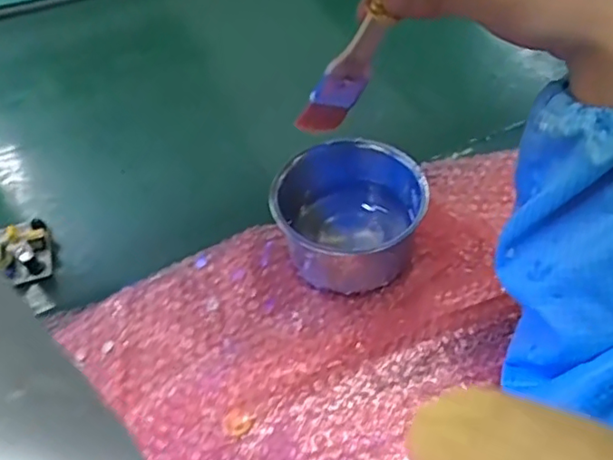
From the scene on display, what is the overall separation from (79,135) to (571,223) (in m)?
0.522

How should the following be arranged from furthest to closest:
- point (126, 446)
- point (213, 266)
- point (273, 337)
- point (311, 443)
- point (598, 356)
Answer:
point (213, 266) > point (273, 337) > point (311, 443) > point (598, 356) > point (126, 446)

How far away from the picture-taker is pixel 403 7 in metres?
0.304

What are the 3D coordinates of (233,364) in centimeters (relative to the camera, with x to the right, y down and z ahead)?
(-5.3, 9.9, 44.5)

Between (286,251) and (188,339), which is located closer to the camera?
(188,339)

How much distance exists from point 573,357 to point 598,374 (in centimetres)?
1.7

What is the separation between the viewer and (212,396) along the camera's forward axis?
43.2 cm

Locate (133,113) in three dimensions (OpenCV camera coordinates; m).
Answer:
(-0.187, -0.126, 0.660)

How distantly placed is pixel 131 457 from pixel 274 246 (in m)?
0.357

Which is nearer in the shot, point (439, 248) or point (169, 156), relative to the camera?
point (439, 248)

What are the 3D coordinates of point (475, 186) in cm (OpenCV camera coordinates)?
(16.2, -4.2, 55.3)

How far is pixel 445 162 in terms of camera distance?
0.562 m

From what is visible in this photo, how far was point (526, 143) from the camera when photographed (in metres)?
0.355

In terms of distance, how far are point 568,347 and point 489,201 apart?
0.701ft

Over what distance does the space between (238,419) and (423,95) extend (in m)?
0.420

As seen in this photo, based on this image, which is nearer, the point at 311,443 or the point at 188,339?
the point at 311,443

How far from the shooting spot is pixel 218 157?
65.1 cm

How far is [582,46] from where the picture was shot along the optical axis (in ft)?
1.006

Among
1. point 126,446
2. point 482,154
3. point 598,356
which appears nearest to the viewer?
point 126,446

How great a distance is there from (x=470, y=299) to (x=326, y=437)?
15.5 centimetres

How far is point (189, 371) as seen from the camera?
0.445 m

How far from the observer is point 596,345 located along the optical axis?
0.340 meters

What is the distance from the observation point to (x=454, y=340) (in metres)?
0.454
